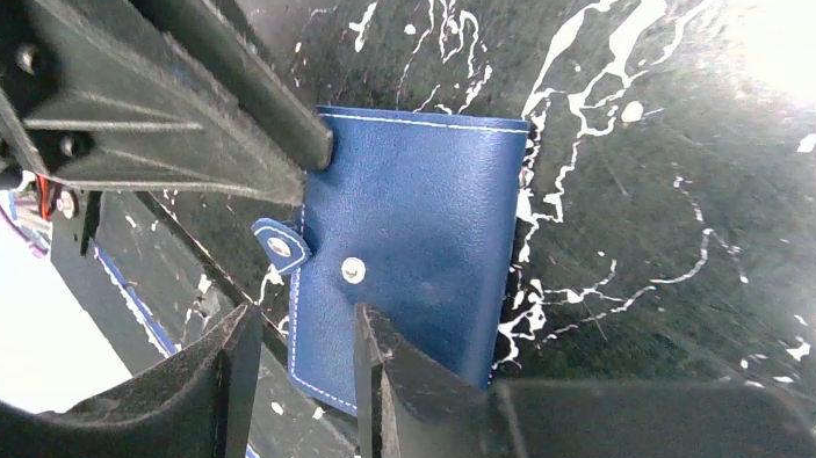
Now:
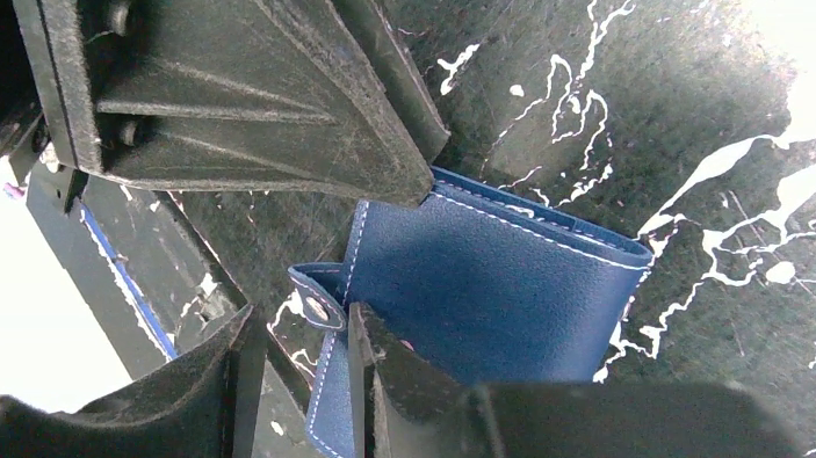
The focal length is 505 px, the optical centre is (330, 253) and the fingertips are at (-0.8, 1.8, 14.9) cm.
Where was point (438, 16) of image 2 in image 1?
out of view
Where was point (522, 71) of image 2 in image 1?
[411, 13]
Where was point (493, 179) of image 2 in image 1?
[407, 107]
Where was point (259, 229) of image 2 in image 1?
[237, 214]
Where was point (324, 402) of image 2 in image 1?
[299, 340]
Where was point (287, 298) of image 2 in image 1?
[267, 271]
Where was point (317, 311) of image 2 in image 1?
[281, 249]
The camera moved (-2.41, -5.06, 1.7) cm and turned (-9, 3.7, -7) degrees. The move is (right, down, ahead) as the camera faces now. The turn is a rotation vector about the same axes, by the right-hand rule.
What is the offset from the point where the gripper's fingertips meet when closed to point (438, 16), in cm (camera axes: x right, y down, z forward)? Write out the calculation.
In image 1: out of view, so can't triangulate
Estimated depth ≈ 14.3 cm
Right of the camera = (x - centre x) * depth / focal length = (438 - 330) * 14.3 / 505 = 3.1 cm
Down from the camera = (y - centre y) * depth / focal length = (16 - 253) * 14.3 / 505 = -6.7 cm
From the fingertips = (right, down, depth) - fingertips = (3.1, -6.7, 14.3) - (-0.8, 1.8, 14.9) = (3.9, -8.5, -0.6) cm
Between the fingers? no
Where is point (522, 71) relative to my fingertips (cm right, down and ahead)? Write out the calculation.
In image 1: (411, 13)
Lens distortion: small
Corrected for the turn = (411, 13) rotated by (9, -3.7, 7) degrees = (420, -78)
Disparity in y = -78 - 71 = -149 px
Pixels from centre = -78 - 253 = -331 px
Depth = (focal length * move down - pixels from centre * move ahead) / disparity = (505 * (-5.06) - (-331) * 1.7) / (-149) = (-2555.3 - (-562.7)) / (-149) = -1992.6 / (-149) = 13.4 cm
Right of the camera = (x - centre x) * depth / focal length = (522 - 330) * 13.4 / 505 = 5.1 cm
Down from the camera = (y - centre y) * depth / focal length = (71 - 253) * 13.4 / 505 = -4.8 cm
From the fingertips = (right, down, depth) - fingertips = (5.1, -4.8, 13.4) - (-0.8, 1.8, 14.9) = (5.9, -6.6, -1.5) cm
Between the fingers? no
